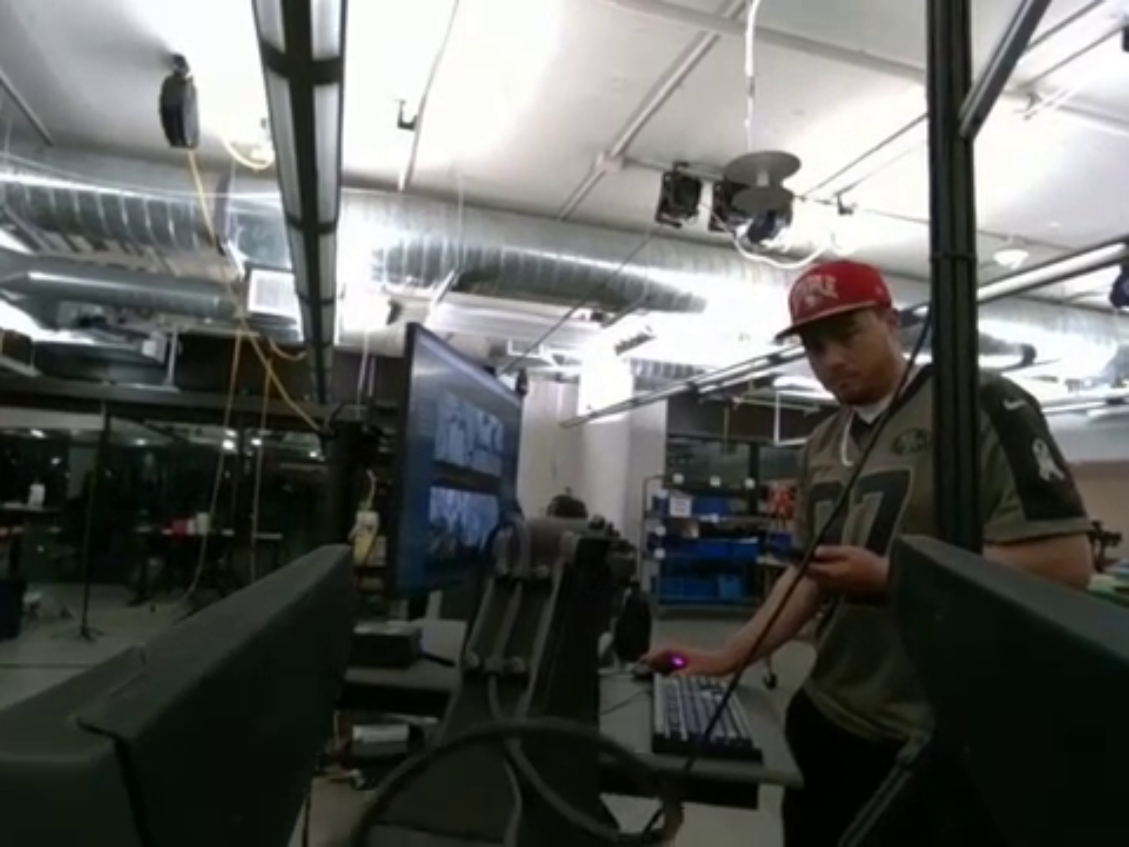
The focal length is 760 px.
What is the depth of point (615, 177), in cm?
416.6
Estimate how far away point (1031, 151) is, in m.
3.576
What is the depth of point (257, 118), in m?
3.747
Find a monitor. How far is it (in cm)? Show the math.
Location: (459, 424)
Edges: (447, 584), (466, 359)
Apparent span = sqrt((466 - 447)^2 + (584 - 359)^2) = 226 px
Actual span ≈ 40.4 cm
Distance = focal length * actual span / apparent span = 760 * 40.4 / 226 = 135.9 cm
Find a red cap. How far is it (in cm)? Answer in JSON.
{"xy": [840, 285], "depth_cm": 122.0}
